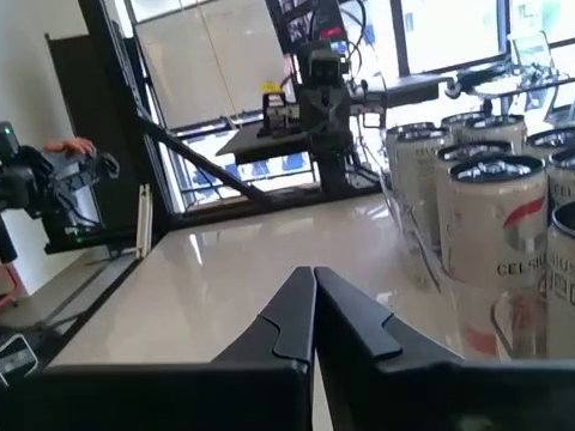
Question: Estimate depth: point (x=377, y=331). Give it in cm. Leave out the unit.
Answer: 6.8

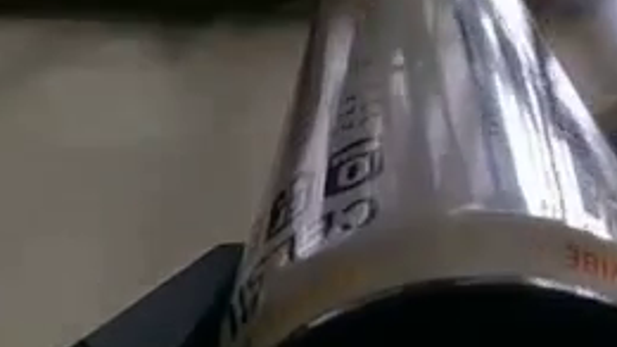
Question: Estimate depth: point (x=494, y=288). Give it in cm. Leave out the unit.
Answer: 7.2

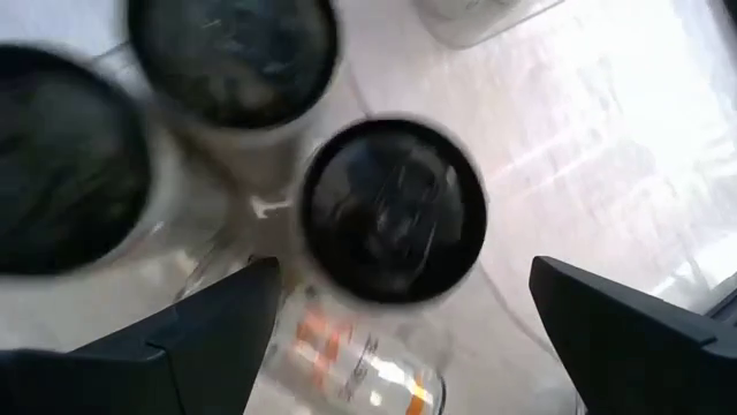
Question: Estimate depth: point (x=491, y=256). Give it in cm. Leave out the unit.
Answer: 29.7

